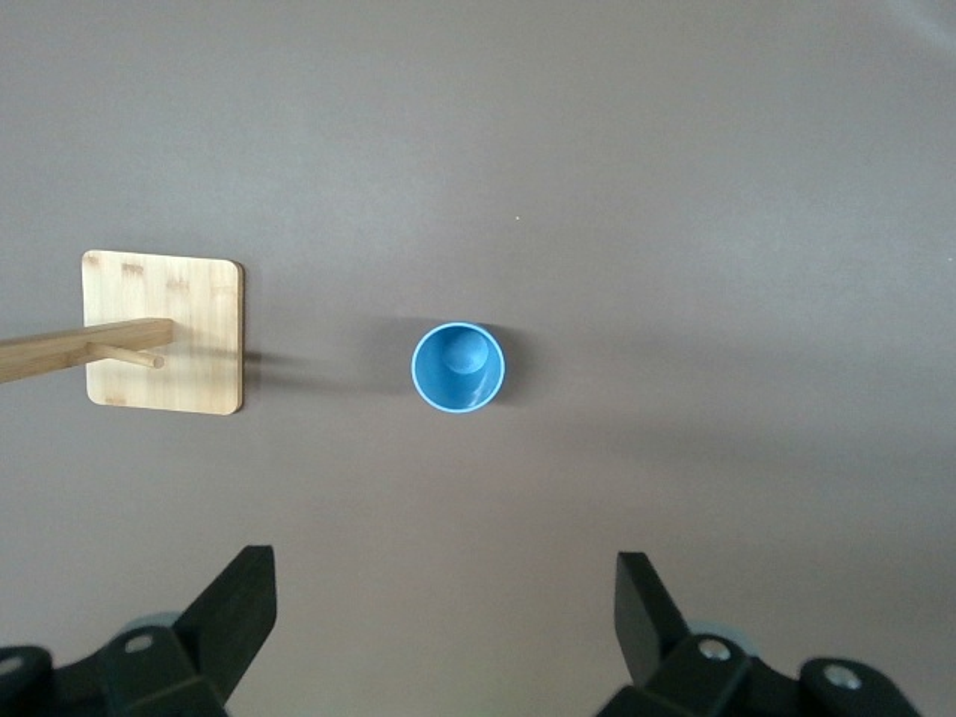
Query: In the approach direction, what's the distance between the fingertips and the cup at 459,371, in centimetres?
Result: The gripper's remaining advance to be level with the cup at 459,371 is 43.5 centimetres.
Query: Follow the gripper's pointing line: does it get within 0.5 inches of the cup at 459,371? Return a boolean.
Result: false
